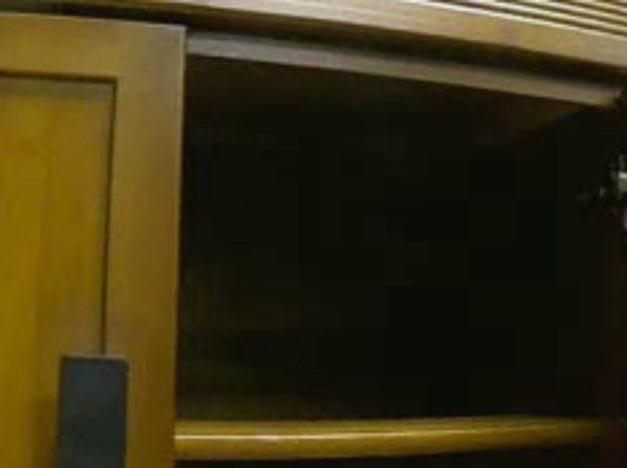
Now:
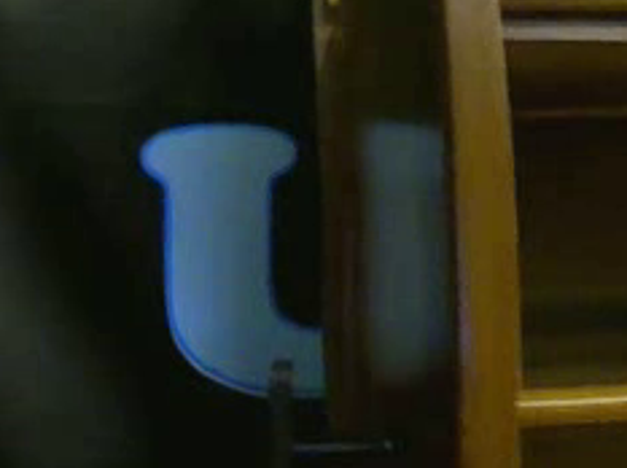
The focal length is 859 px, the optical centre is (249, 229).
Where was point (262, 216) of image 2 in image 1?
out of view
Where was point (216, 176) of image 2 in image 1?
out of view
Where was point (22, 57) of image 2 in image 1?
out of view
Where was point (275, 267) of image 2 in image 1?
out of view
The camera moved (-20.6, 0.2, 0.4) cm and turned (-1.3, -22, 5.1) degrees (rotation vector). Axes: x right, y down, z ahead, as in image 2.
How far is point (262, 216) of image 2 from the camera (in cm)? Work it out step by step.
Match in image 1: out of view, so can't triangulate
Depth by eye: about 91.8 cm
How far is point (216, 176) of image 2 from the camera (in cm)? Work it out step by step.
Match in image 1: out of view, so can't triangulate
Depth by eye: about 91.7 cm
